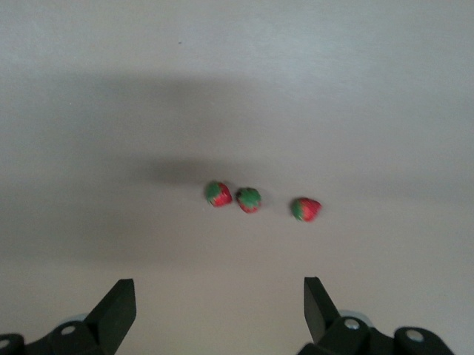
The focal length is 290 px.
the green-topped strawberry at (249, 199)_width: 3 centimeters
camera range to the green-topped strawberry at (249, 199): 37 centimeters
